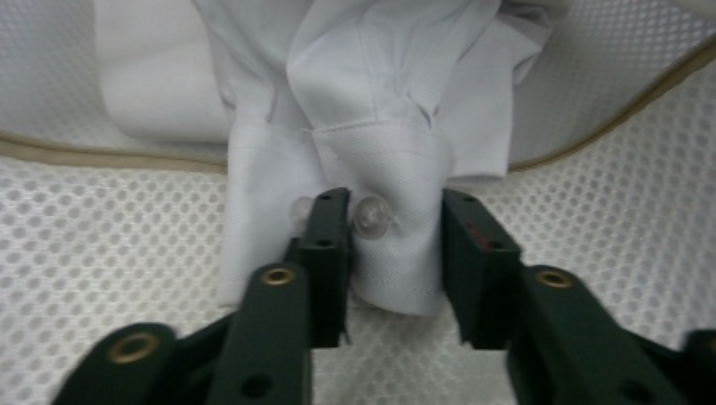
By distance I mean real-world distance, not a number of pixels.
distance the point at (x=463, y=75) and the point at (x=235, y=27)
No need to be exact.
about 8 cm
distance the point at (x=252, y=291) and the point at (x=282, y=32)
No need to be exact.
about 8 cm
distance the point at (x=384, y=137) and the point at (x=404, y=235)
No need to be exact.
about 3 cm
